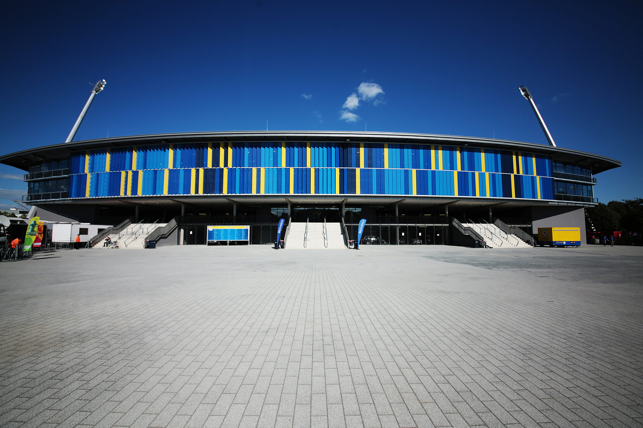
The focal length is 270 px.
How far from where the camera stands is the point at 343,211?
40281mm

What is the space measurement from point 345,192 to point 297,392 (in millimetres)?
34681

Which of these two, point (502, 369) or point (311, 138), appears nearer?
point (502, 369)

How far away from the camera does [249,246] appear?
35031 mm

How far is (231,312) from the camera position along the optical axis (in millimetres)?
6098

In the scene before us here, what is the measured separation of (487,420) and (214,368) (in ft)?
10.3

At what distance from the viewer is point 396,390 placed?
3.06m

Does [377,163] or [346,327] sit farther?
[377,163]

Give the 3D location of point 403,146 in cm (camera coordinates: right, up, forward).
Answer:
(1156, 955, 3853)

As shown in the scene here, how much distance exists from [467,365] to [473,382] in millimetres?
488

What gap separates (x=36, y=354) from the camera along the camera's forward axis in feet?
13.0

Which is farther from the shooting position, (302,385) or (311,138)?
(311,138)

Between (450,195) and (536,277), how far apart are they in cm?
2949

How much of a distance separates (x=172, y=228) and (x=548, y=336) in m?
41.1

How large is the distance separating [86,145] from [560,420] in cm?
5339

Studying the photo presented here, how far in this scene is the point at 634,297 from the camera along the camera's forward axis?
24.2 feet

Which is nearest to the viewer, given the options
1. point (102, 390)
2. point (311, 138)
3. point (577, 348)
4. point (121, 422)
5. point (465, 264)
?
point (121, 422)

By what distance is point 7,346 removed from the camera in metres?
4.23

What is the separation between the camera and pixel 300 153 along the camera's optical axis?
124 feet

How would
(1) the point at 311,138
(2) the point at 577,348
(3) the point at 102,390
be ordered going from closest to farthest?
(3) the point at 102,390 < (2) the point at 577,348 < (1) the point at 311,138

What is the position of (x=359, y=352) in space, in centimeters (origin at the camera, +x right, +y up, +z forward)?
(56, -207, 405)

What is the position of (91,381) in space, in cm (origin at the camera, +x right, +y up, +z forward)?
(-274, -200, 325)

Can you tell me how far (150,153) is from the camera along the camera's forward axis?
127 feet
